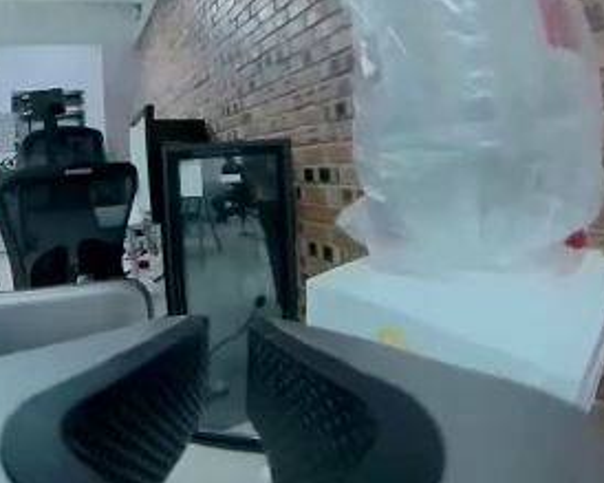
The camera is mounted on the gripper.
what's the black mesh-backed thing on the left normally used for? Sitting on, it's an office chair
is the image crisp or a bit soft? A bit soft and blurry
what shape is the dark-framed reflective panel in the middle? It's a tall upright rectangle.
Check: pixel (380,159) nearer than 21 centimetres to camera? No.
